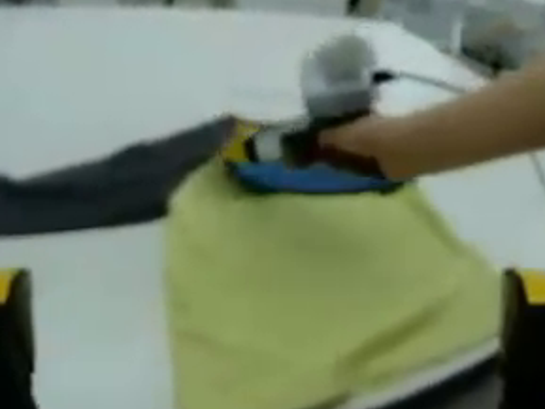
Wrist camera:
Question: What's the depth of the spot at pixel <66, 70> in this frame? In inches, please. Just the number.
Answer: 26.3

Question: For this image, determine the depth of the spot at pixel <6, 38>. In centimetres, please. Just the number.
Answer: 74.6

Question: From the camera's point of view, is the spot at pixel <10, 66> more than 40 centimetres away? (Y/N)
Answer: Y

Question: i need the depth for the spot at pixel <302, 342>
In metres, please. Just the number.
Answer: 0.337

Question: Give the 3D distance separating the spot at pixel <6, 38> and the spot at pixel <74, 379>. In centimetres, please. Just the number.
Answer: 85.2

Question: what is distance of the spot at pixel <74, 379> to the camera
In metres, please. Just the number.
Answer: 0.271

